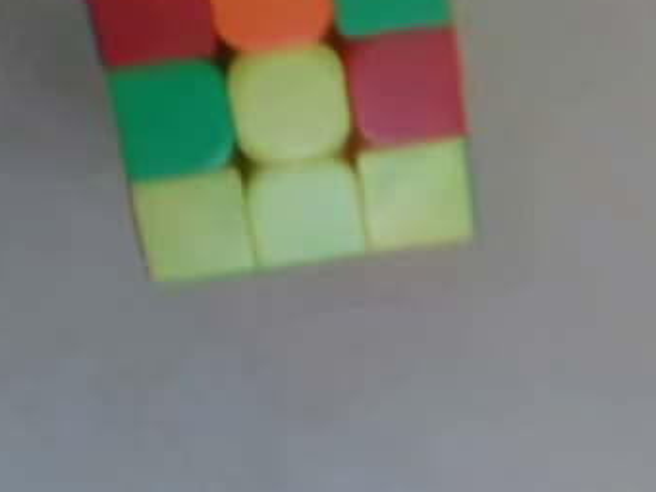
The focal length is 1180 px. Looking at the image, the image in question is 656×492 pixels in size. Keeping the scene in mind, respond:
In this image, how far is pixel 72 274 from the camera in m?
0.257

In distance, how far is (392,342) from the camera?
0.270m

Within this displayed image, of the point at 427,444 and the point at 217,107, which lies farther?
the point at 427,444

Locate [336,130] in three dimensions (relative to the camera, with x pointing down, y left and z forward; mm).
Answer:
(-19, -1, 190)

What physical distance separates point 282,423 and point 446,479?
4.3 cm

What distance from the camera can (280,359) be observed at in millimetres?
269

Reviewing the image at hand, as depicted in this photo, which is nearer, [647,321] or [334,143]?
[334,143]

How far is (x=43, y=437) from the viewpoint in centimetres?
27.2

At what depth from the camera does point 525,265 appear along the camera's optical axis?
0.870 feet

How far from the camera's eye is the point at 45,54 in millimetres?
238

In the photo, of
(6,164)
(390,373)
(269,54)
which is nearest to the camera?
(269,54)

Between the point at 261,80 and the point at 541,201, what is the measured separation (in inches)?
3.73

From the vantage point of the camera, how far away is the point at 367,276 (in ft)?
0.863

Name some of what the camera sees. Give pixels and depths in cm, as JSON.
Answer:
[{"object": "cube", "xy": [280, 87], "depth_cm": 18.6}]

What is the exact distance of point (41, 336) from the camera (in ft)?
0.860

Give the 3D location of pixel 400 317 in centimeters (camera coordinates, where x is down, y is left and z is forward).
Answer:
(1.6, -1.6, 26.8)

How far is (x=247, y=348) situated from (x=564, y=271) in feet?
0.240

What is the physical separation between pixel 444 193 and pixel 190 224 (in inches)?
1.66
